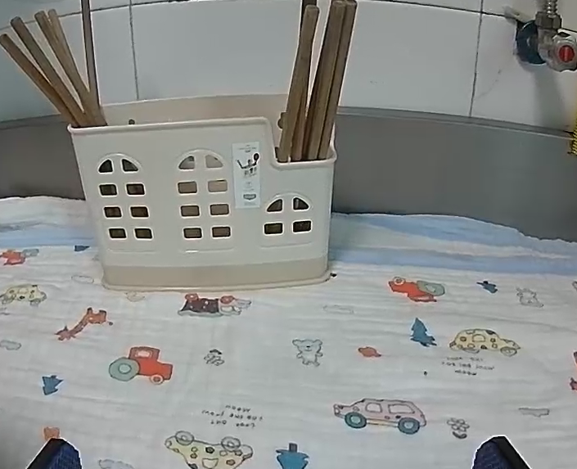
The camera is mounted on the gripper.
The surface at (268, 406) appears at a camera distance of 29.6 cm.
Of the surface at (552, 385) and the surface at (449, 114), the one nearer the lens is the surface at (552, 385).
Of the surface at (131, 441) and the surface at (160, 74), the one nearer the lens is the surface at (131, 441).
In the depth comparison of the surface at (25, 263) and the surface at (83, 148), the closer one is the surface at (83, 148).
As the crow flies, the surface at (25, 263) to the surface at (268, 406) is 29.3 cm.
